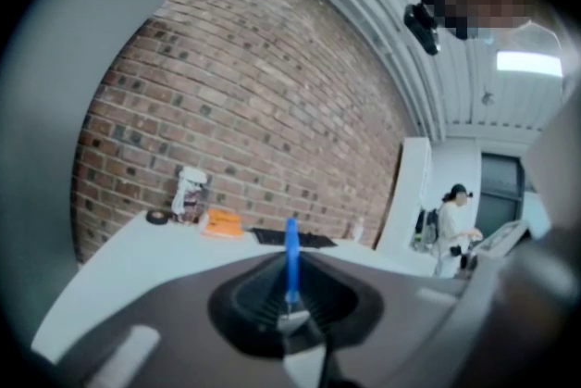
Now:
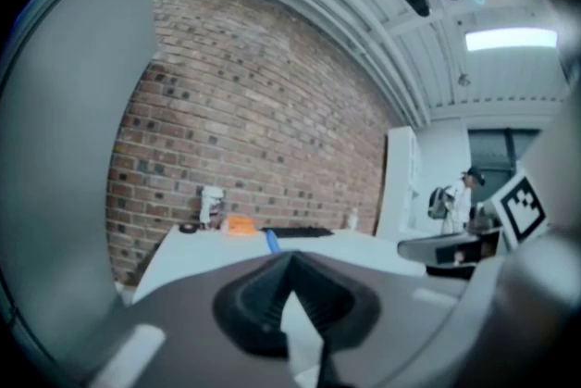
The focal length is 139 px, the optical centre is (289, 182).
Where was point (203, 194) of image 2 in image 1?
[181, 177]
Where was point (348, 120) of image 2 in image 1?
[367, 118]
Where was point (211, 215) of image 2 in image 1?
[186, 204]
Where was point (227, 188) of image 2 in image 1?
[213, 173]
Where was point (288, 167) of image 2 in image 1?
[294, 158]
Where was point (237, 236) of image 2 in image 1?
[216, 236]
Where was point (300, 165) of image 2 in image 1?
[308, 158]
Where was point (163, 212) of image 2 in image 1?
[133, 192]
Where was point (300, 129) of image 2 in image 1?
[314, 116]
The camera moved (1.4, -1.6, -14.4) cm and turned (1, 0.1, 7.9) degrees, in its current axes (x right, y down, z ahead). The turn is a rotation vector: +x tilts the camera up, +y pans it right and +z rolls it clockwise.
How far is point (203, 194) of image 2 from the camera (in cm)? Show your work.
Match in image 1: (181, 177)
Lens distortion: too large to triangulate
Estimated depth ~ 50.6 cm
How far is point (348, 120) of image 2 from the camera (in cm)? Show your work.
Match in image 1: (367, 118)
Lens distortion: too large to triangulate
Estimated depth ~ 106.1 cm
